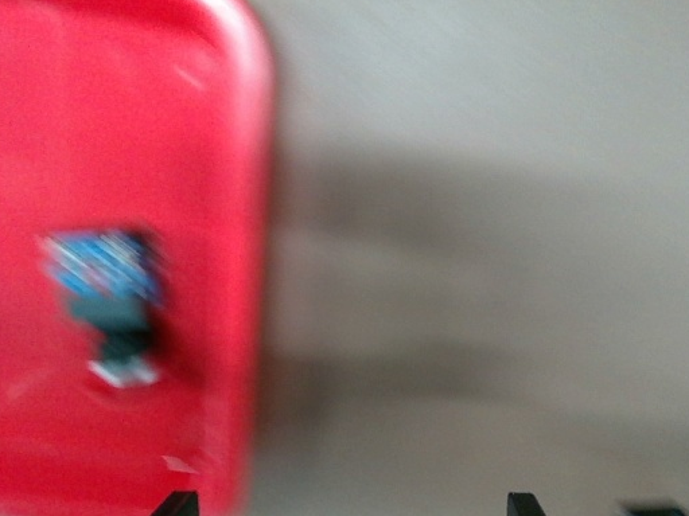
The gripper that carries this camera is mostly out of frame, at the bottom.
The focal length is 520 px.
Right now, the red tray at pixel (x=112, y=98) is 0.190 m from the gripper tips.
